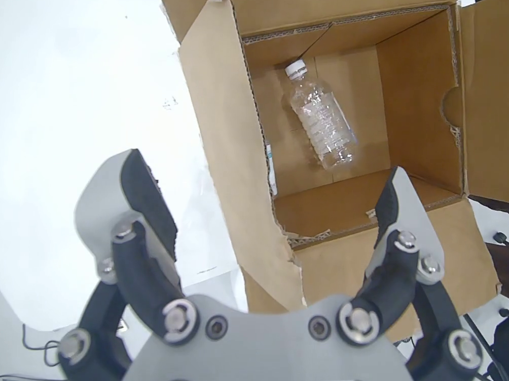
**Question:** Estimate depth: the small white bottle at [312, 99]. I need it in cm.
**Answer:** 36.2cm.

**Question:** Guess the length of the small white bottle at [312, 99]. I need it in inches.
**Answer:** 6.9in.

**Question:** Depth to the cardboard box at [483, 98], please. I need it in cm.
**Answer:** 25.7cm.

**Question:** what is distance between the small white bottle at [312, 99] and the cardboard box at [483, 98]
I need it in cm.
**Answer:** 20.5cm.

